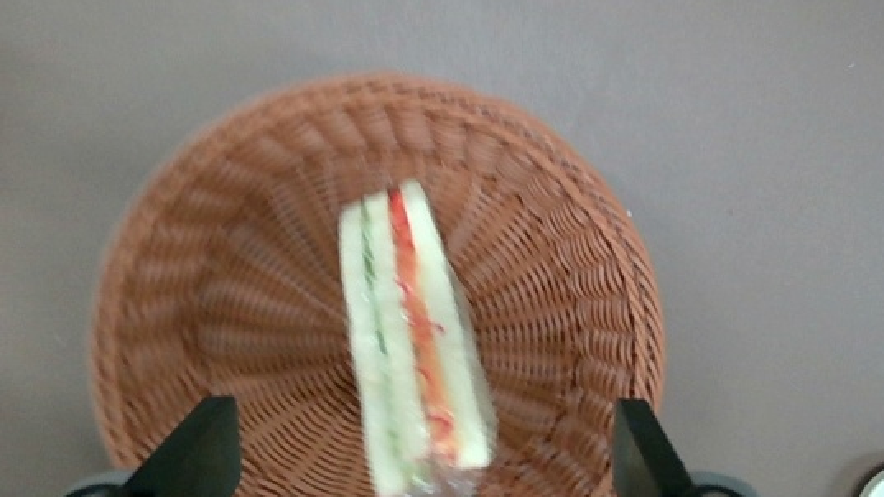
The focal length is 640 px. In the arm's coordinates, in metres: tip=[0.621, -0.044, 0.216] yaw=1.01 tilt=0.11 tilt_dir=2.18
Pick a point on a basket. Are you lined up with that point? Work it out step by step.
Basket: pixel (219, 298)
Where the gripper would land: (438, 298)
Gap right in the picture ≈ -0.125 m
Gap up in the picture ≈ -0.013 m
Picture right, in the arm's axes = (cos(yaw), sin(yaw)) = (cos(1.01), sin(1.01)) = (0.532, 0.847)
Picture up, in the arm's axes = (-sin(yaw), cos(yaw)) = (-0.847, 0.532)
Move = gap right * picture right + gap up * picture up = -0.125 * (0.532, 0.847) + (-0.013) * (-0.847, 0.532) = (-0.055, -0.113) m
New position = tip + move = (0.621, -0.044) + (-0.055, -0.113) = (0.566, -0.157) m
Length of the move = sqrt((-0.055)^2 + (-0.113)^2) = 0.126 m
Lined up (within 0.02 m)? 0.126 >= 0.02, so no
